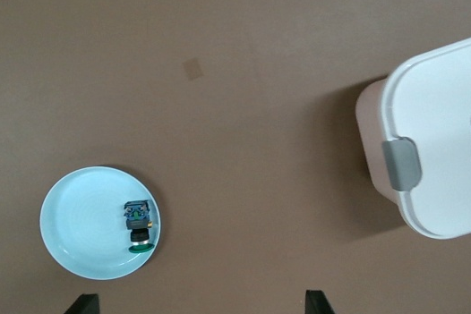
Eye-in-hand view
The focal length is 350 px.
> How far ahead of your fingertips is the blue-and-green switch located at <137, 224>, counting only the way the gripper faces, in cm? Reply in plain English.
Still 36.2 cm.
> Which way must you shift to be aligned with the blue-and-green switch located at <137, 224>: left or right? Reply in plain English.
left
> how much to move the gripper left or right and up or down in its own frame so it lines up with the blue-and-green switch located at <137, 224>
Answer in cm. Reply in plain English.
You'd move 12.7 cm to the left and 5.9 cm down.
